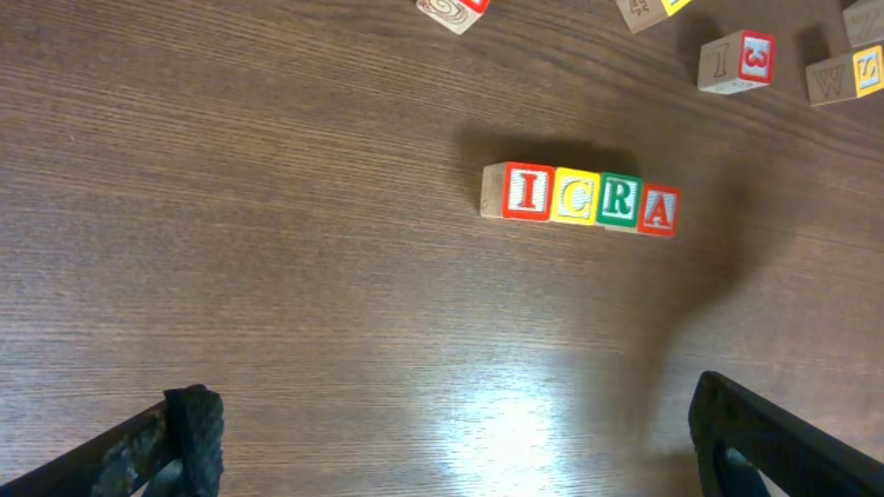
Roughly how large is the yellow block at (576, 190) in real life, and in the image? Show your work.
Physical span: about 2.9 cm
Edge pixels: (572, 222), (579, 172)
Span in pixels = sqrt((579 - 572)^2 + (222 - 172)^2) = 50 px
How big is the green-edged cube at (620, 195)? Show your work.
Physical span: about 3.0 cm
Edge pixels: (616, 228), (623, 176)
Span in pixels = sqrt((623 - 616)^2 + (228 - 176)^2) = 52 px
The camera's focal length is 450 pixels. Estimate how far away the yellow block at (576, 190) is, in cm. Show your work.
Distance from the camera = focal length * physical span / span in pixels = 450 * 2.9 / 50 = 26.1 cm
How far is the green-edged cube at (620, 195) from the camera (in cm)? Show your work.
Distance from the camera = focal length * physical span / span in pixels = 450 * 3.0 / 52 = 26.0 cm
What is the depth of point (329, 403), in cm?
25.1
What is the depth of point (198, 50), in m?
0.21
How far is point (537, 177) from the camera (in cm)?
24.3
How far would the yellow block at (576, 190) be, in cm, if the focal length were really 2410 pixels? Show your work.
Distance from the camera = focal length * physical span / span in pixels = 2410 * 2.9 / 50 = 139.8 cm
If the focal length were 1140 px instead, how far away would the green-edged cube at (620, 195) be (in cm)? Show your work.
Distance from the camera = focal length * physical span / span in pixels = 1140 * 3.0 / 52 = 65.8 cm
